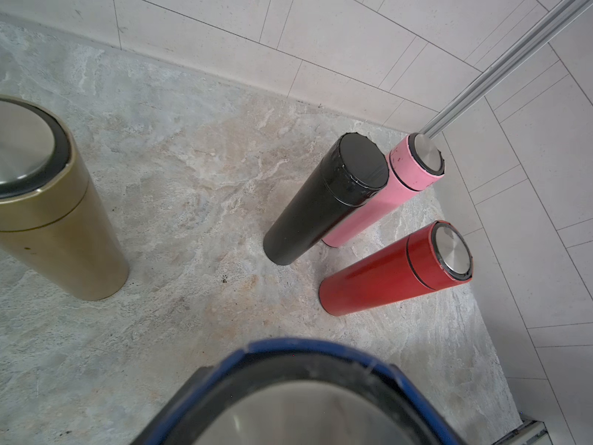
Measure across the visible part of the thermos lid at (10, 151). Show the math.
Real span ≈ 5.1 cm
Endpoints: (10, 99), (10, 196)
Apparent span = 196 − 99 = 97 px
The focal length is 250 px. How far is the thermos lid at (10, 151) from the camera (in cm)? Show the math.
Depth = focal length × real span ÷ apparent span = 250 × 5.1 ÷ 97 = 13.1 cm
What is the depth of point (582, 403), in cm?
47.8
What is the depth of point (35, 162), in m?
0.126
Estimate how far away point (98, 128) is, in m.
0.364
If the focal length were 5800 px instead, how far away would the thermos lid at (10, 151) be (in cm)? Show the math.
Depth = focal length × real span ÷ apparent span = 5800 × 5.1 ÷ 97 = 304.9 cm
